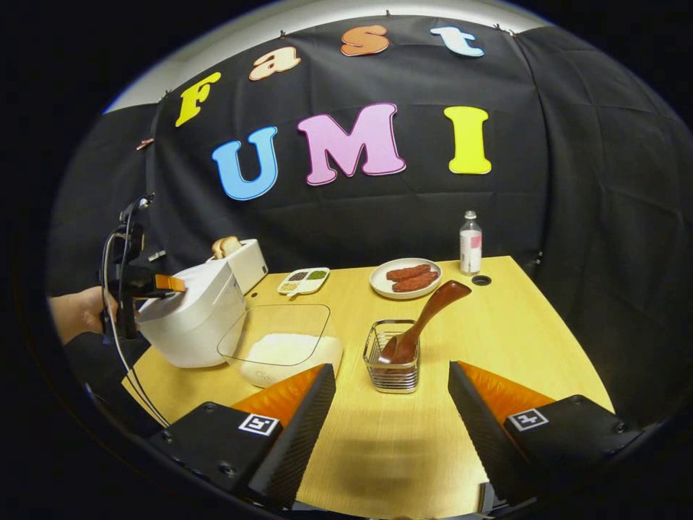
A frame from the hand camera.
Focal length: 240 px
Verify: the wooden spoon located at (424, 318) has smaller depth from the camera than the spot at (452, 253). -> Yes
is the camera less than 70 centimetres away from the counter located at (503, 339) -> Yes
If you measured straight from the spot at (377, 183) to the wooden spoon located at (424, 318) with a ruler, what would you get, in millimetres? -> 618 millimetres
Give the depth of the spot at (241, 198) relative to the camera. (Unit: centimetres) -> 86 centimetres
